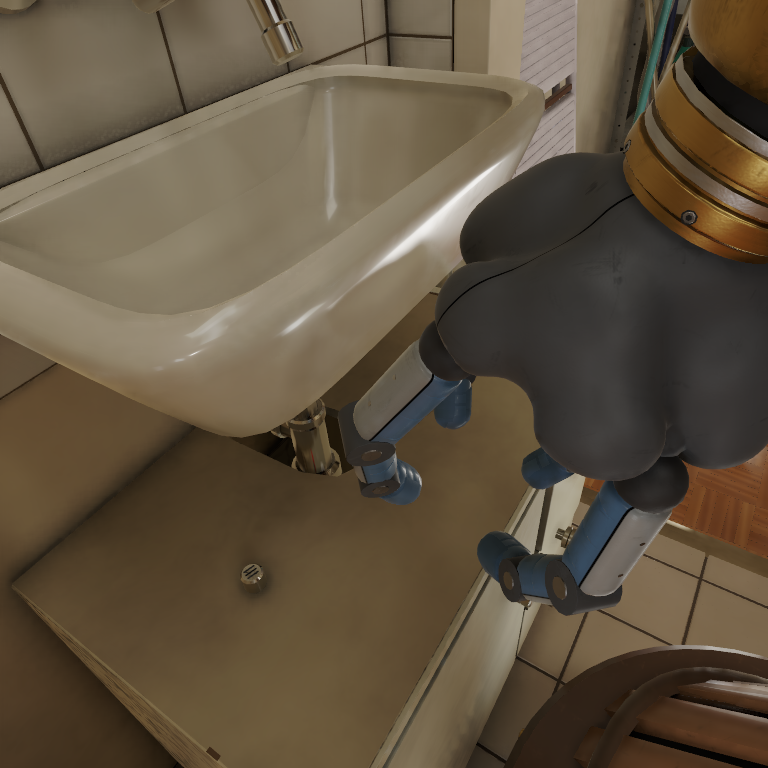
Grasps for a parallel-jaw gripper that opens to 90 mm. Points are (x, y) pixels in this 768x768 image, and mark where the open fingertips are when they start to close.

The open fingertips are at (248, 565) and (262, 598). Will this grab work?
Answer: Yes

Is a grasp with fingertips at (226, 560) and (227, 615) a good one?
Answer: No

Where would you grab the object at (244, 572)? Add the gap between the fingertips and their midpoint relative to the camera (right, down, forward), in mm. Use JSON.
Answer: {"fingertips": [[233, 592], [276, 571]], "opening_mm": 43, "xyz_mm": [-122, 188, 550]}

